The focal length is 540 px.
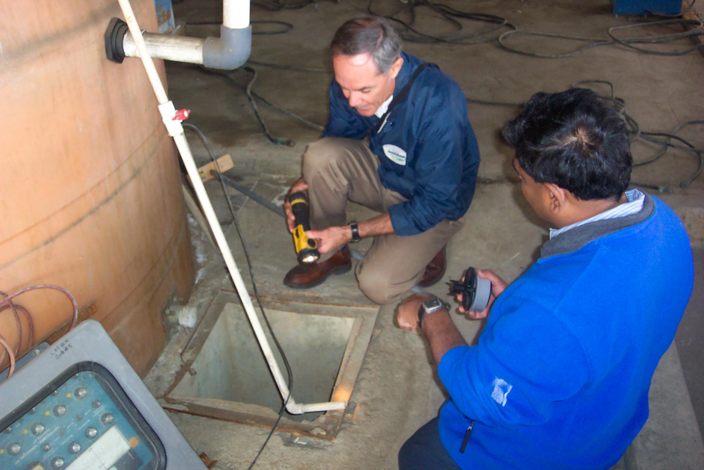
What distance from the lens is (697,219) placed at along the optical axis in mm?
2469

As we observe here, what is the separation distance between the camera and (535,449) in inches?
44.8

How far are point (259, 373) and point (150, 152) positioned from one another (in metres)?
1.14

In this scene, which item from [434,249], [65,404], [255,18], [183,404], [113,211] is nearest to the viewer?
[65,404]

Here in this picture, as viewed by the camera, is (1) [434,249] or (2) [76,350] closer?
(2) [76,350]

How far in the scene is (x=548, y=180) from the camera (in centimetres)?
103

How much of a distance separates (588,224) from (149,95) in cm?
117

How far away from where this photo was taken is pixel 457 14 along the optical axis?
4.99 metres

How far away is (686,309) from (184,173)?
2.41 metres

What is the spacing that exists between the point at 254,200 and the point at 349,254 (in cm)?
65

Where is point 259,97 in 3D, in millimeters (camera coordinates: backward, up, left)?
(-3605, 910, 618)

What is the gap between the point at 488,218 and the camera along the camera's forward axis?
2.50 metres

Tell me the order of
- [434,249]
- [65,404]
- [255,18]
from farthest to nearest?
[255,18] > [434,249] > [65,404]

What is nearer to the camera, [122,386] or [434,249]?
[122,386]

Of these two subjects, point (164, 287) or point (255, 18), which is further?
point (255, 18)

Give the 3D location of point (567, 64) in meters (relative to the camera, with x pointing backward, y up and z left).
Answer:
(-3.98, 1.25, -1.58)

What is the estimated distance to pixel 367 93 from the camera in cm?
168

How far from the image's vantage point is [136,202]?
154cm

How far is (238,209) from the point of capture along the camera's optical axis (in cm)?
265

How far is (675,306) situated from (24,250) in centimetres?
135

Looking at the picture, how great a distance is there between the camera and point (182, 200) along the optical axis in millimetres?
1961

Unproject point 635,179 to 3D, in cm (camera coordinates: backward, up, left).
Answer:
(-266, 27, -139)

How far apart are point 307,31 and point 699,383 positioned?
3.97 meters
